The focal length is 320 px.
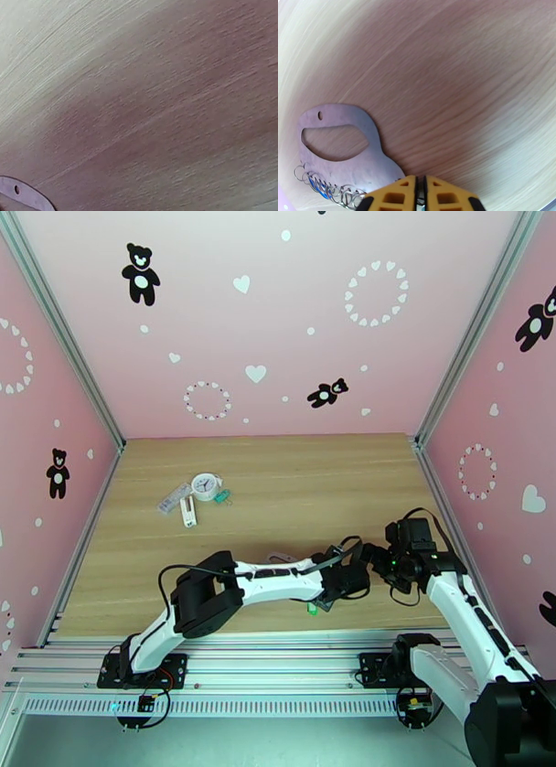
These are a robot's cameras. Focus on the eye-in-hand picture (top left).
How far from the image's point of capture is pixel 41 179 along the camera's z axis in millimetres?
234

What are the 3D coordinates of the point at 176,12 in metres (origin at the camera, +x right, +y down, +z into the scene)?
(0.018, -0.049, 0.158)

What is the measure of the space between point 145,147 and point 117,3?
87mm

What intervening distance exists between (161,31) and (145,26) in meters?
0.01

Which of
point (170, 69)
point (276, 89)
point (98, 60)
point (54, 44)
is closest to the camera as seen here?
point (276, 89)

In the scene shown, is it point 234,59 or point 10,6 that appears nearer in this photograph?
point 234,59

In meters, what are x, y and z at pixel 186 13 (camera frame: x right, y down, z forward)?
(0.022, -0.047, 0.154)

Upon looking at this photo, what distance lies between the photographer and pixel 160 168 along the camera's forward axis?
0.17m

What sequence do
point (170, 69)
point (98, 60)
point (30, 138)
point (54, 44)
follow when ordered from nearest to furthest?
point (170, 69), point (98, 60), point (54, 44), point (30, 138)

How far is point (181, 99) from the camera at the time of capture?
157 mm

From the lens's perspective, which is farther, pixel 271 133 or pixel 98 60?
pixel 98 60

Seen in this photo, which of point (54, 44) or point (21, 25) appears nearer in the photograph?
point (54, 44)

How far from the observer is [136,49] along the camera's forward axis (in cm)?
17.3

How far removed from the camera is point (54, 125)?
0.718 feet

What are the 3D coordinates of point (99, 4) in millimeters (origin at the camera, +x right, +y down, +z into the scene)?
(-27, -64, 189)

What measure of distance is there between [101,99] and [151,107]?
0.04 metres

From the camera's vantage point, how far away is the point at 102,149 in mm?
191

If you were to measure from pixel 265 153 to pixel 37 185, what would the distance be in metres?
0.18

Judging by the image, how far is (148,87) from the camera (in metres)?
0.17

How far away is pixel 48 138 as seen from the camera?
0.734 ft

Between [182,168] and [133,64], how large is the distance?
0.06 m

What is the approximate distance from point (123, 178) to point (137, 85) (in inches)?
2.16

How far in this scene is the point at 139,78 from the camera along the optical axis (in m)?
0.17
